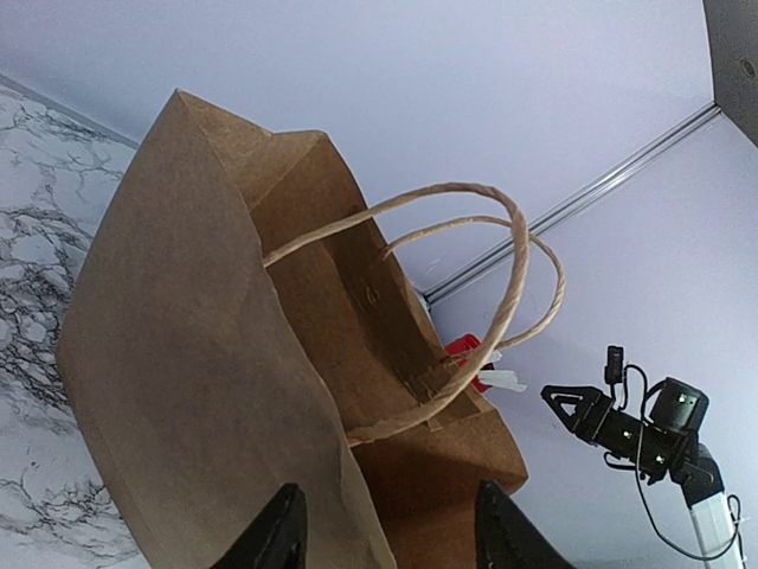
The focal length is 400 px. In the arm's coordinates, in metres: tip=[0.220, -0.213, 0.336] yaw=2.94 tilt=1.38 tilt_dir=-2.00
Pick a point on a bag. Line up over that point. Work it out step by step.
Bag: at (204, 362)
Where the gripper would land: (104, 544)
Gap right in the picture ≈ -0.034 m (measured parallel to the ground, though from here the point appears right of the landing spot)
Gap up in the picture ≈ 0.065 m
Picture right, in the arm's axes = (cos(yaw), sin(yaw)) = (cos(2.94), sin(2.94)) = (-0.980, 0.200)
Picture up, in the arm's axes = (-sin(yaw), cos(yaw)) = (-0.200, -0.980)
Move = gap right * picture right + gap up * picture up = -0.034 * (-0.980, 0.200) + 0.065 * (-0.200, -0.980) = (0.020, -0.071) m
Target = tip + move = (0.220, -0.213) + (0.020, -0.071) = (0.240, -0.284) m
Distance to move = sqrt(0.020^2 + (-0.071)^2) = 0.074 m
Already lined up (within 0.02 m)? 0.074 >= 0.02, so no
